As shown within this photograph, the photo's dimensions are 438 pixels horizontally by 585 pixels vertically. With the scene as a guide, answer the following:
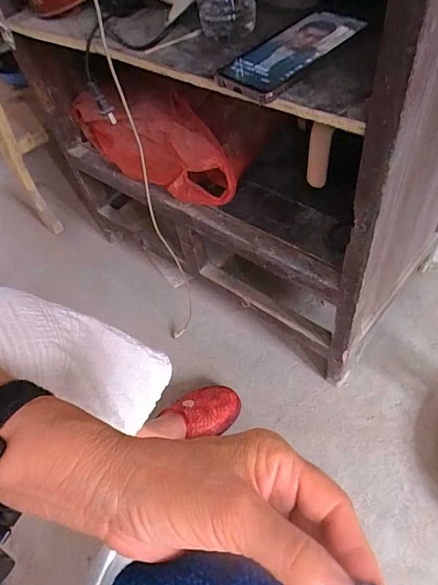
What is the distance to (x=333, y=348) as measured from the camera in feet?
2.048

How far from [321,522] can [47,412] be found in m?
0.145

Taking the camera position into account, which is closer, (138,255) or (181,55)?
(181,55)

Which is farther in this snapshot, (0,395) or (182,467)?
(0,395)

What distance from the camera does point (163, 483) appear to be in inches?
6.95

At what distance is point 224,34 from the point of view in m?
0.475

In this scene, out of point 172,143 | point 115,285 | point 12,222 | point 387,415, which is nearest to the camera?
point 172,143

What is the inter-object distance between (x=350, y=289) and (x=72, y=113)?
1.973 ft

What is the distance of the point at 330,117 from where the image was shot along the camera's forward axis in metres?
0.362

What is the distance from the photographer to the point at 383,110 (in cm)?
32.2

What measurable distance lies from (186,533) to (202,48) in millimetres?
475

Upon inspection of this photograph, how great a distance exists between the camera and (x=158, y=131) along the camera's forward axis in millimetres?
606

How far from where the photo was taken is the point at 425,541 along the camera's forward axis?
0.560 metres

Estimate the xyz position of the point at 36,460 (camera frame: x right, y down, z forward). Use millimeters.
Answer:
(-86, 79, 195)

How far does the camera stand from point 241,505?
170 mm

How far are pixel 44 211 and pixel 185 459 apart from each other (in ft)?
3.364

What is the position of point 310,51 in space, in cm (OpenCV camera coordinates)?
(9.2, -24.0, 41.1)

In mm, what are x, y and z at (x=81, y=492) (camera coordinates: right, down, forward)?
(-63, 92, 188)

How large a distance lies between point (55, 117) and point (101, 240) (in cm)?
31.5

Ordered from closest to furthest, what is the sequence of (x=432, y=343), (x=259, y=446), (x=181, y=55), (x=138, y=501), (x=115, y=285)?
(x=138, y=501) < (x=259, y=446) < (x=181, y=55) < (x=432, y=343) < (x=115, y=285)

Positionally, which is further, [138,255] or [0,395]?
[138,255]

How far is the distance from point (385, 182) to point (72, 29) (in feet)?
1.533

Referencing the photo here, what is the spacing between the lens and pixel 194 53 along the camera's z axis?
47.3 centimetres
